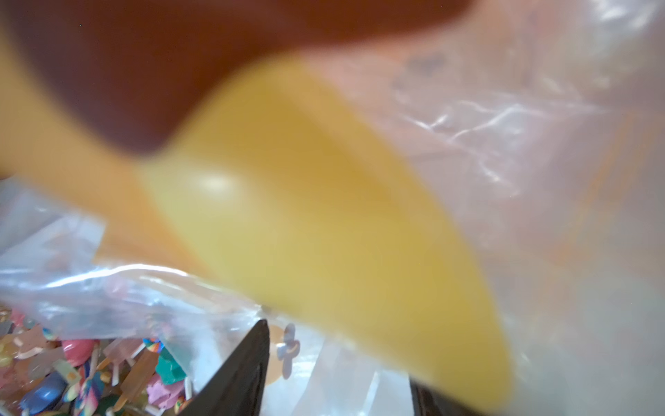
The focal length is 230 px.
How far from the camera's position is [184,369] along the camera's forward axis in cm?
16.4

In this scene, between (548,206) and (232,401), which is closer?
(232,401)

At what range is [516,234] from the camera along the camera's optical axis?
3.94 inches

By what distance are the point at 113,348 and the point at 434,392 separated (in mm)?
220

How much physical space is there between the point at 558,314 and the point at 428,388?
0.071 meters

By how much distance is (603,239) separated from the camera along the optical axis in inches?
3.60

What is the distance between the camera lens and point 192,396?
0.558ft

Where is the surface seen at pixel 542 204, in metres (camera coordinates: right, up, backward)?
(0.086, -0.002, -0.096)

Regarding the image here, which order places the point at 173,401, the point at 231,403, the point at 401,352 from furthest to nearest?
1. the point at 173,401
2. the point at 401,352
3. the point at 231,403

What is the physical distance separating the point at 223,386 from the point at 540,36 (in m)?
0.153

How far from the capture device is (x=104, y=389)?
0.519 feet

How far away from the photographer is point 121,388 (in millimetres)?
162

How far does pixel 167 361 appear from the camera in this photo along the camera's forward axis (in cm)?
15.8

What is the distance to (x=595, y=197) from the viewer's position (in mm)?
91

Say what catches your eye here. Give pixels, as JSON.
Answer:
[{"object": "bag", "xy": [323, 216]}]

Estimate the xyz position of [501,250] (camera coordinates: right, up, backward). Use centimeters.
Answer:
(7.4, -2.1, -10.3)

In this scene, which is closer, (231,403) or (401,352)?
(231,403)

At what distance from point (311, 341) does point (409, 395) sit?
58 millimetres
